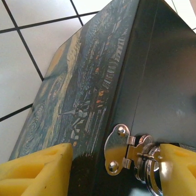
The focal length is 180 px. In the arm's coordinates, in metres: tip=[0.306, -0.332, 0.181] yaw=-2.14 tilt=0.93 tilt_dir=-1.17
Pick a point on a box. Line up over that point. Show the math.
Box: pixel (95, 77)
Spot straight below the gripper: (115, 153)
Error right in the picture ~ -0.002 m
Error up in the picture ~ 0.046 m
Picture right, in the arm's axes = (cos(yaw), sin(yaw)) = (cos(-2.14), sin(-2.14)) = (-0.539, -0.842)
Picture up, in the arm's axes = (-sin(yaw), cos(yaw)) = (0.842, -0.539)
Move = error right * picture right + error up * picture up = -0.002 * (-0.539, -0.842) + 0.046 * (0.842, -0.539) = (0.040, -0.023) m
Goal = tip + move = (0.306, -0.332) + (0.040, -0.023) = (0.346, -0.355) m
Length of the move = sqrt(0.040**2 + (-0.023)**2) = 0.046 m
Lined up to begin with (within 0.02 m)? 0.046 >= 0.02, so no
